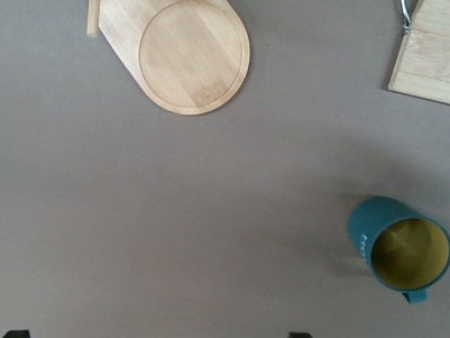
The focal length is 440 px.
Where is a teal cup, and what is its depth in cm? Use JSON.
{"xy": [405, 248], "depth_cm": 50.8}
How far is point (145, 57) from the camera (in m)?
0.509
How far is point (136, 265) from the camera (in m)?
0.575
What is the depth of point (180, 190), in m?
0.548
